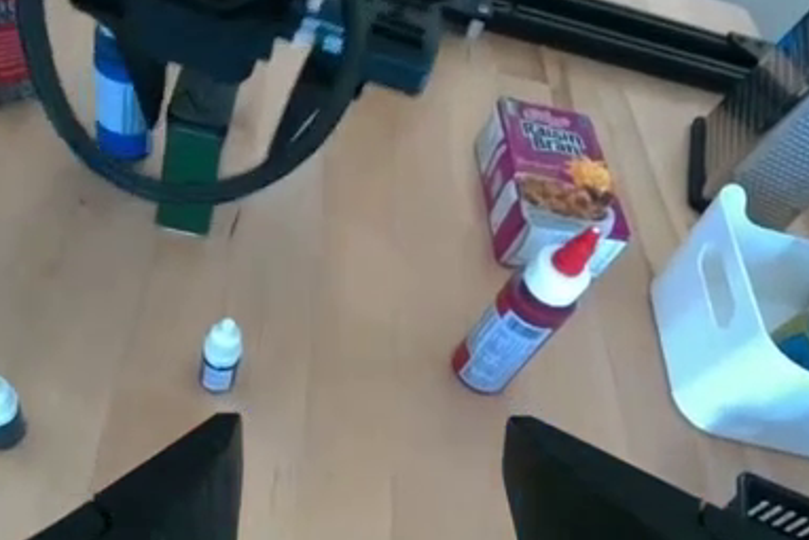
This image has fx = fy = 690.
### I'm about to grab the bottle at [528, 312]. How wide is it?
32 millimeters

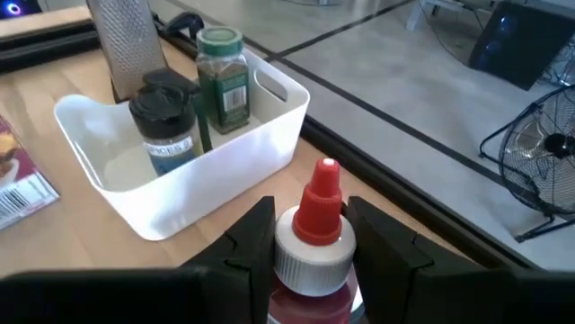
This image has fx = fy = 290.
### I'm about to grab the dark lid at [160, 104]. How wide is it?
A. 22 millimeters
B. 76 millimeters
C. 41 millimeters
C.

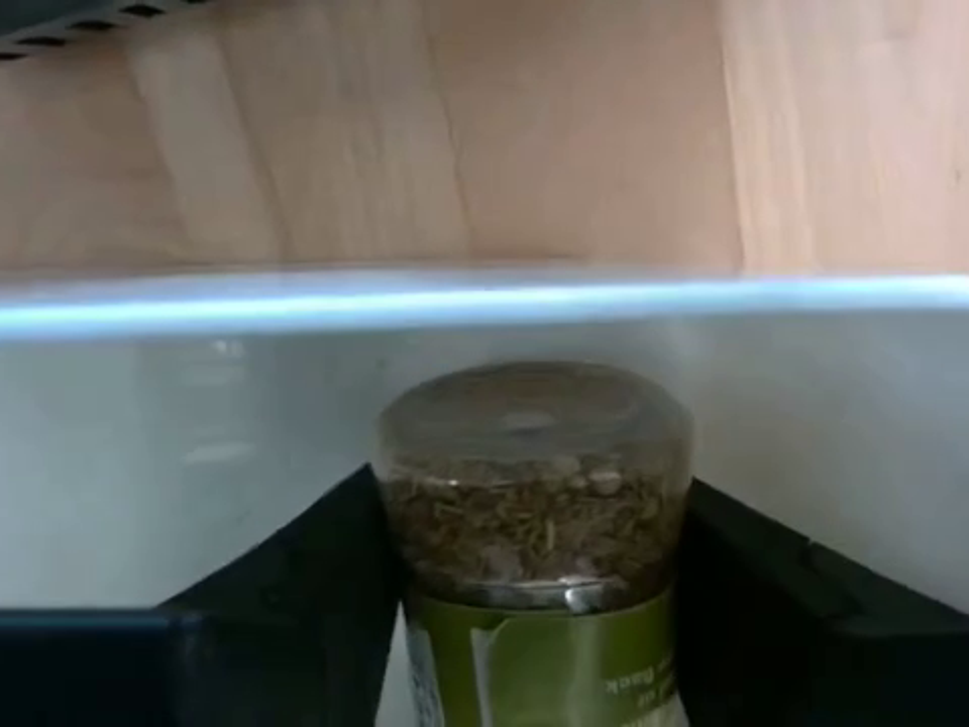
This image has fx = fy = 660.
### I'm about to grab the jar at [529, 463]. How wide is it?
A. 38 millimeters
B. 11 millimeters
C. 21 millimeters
A.

